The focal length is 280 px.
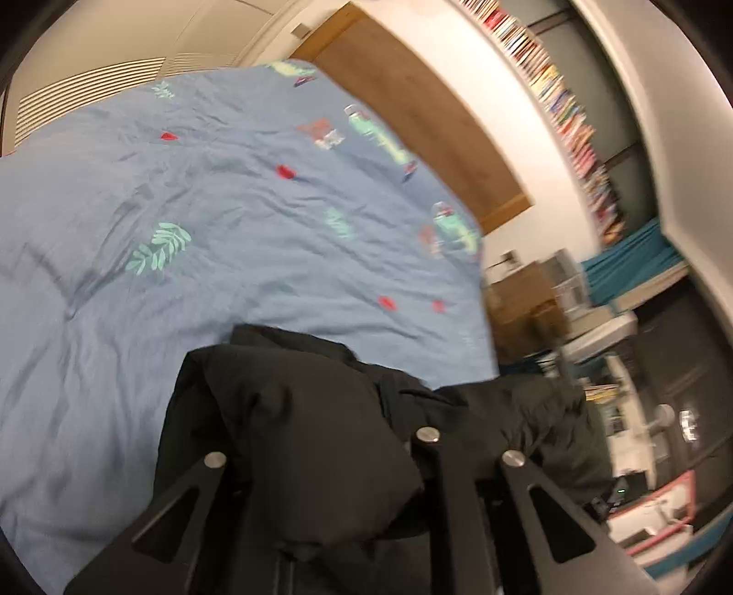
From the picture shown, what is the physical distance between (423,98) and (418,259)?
0.967 meters

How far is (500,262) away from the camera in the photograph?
1.816 m

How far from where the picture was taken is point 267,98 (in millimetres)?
587

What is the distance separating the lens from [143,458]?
6.18 inches

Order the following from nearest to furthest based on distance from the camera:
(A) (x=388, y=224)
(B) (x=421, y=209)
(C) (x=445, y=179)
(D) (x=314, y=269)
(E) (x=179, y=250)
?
1. (E) (x=179, y=250)
2. (D) (x=314, y=269)
3. (A) (x=388, y=224)
4. (B) (x=421, y=209)
5. (C) (x=445, y=179)

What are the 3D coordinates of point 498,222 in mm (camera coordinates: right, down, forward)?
(837, -541, 1544)

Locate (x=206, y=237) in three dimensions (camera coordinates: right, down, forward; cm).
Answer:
(-19.8, -9.1, 30.8)

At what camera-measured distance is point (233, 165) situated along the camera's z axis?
396 millimetres

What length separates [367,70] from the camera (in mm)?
1008

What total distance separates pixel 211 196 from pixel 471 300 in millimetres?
978

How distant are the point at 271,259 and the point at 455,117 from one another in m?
1.345

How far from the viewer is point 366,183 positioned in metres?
0.791

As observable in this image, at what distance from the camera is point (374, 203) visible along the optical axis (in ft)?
2.468

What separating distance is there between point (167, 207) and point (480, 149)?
1.514 meters

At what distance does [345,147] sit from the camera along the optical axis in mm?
778

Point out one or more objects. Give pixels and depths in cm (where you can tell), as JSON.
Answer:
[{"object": "blue bedspread", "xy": [229, 206], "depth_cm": 35.8}, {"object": "bookshelf", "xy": [564, 105]}, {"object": "wooden headboard", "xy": [412, 115], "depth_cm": 116.7}]

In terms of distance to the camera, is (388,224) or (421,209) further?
(421,209)

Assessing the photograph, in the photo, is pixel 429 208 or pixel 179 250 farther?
pixel 429 208
